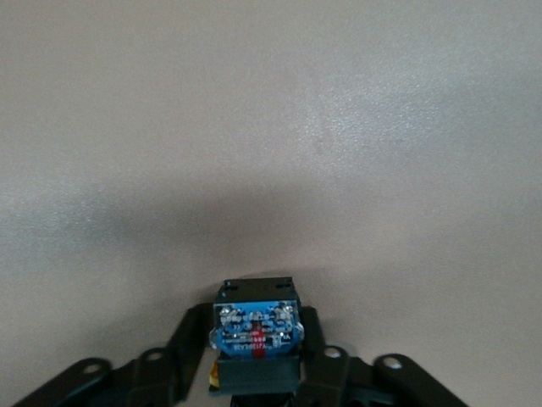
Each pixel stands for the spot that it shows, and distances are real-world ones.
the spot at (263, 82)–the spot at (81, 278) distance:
120 millimetres
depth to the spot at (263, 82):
141 millimetres
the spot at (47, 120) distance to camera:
141 millimetres
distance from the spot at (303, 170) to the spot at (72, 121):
103 millimetres
